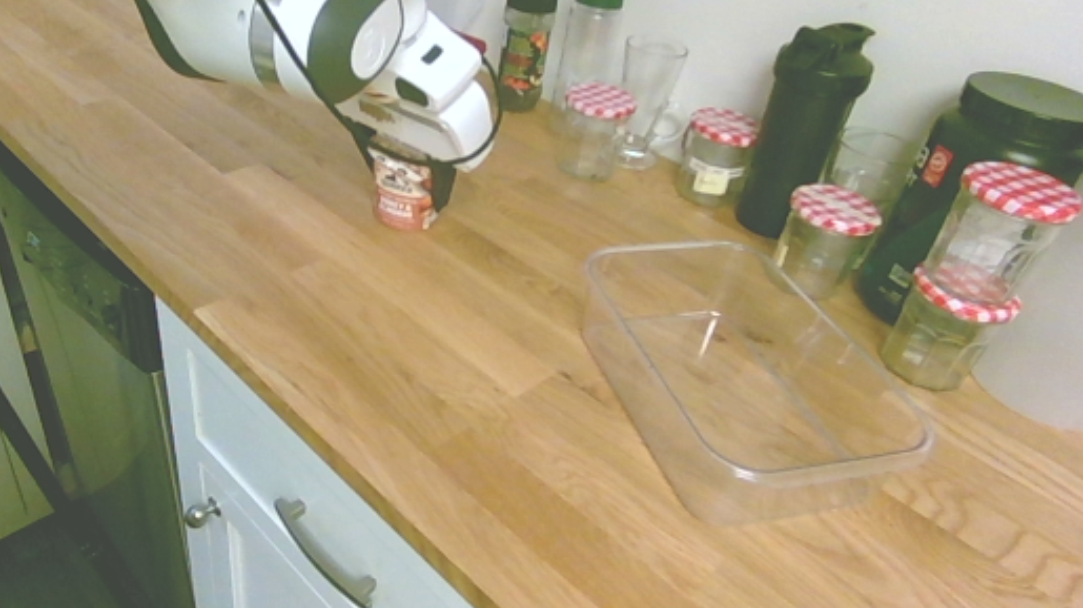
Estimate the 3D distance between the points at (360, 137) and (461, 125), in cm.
16.7
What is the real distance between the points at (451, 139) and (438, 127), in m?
0.02
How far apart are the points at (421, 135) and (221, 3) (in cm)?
22.3
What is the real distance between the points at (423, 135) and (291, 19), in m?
0.21
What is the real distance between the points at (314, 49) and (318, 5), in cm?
2.8
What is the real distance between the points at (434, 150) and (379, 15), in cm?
18.0
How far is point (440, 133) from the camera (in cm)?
71.6
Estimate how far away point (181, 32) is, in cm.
58.7
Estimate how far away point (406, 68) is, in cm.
66.6
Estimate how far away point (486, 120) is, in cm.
71.3
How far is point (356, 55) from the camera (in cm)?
57.2
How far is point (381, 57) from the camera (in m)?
0.60
